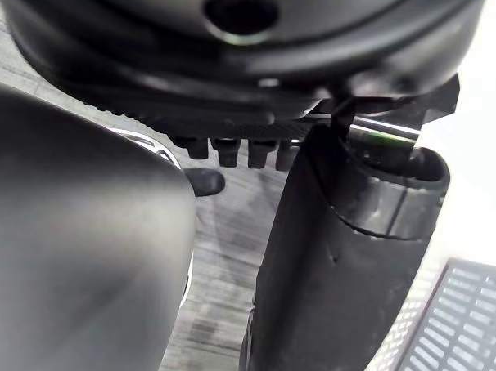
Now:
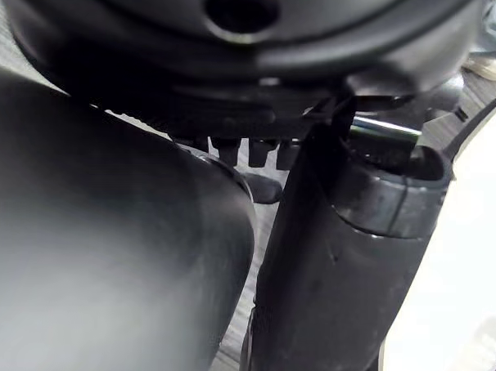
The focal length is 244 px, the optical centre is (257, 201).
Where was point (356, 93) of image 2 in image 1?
on the gripper
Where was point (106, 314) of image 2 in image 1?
out of view
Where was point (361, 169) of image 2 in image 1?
on the gripper
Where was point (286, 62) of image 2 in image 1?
moved
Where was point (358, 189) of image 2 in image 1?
on the gripper
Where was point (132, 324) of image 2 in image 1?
out of view
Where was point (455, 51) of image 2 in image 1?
on the gripper
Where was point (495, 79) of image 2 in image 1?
hidden
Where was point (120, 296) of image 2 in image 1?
out of view
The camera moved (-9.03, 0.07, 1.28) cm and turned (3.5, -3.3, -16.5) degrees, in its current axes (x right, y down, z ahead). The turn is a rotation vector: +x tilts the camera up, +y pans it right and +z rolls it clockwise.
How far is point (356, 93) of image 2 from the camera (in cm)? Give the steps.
In image 1: it moves with the camera, so can't triangulate
Depth ≈ 5.3 cm
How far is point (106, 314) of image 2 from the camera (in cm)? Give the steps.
In image 1: out of view, so can't triangulate
Depth ≈ 4.7 cm
